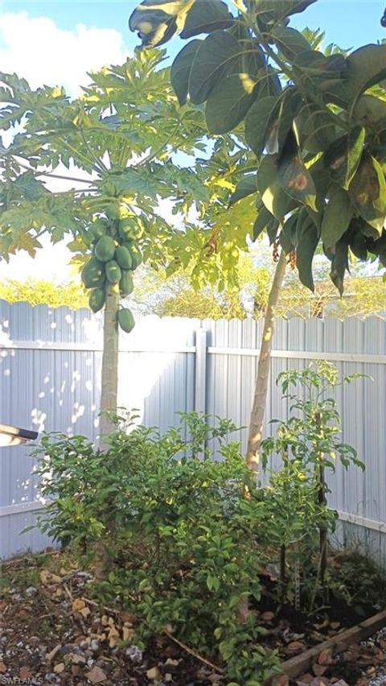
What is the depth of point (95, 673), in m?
1.888
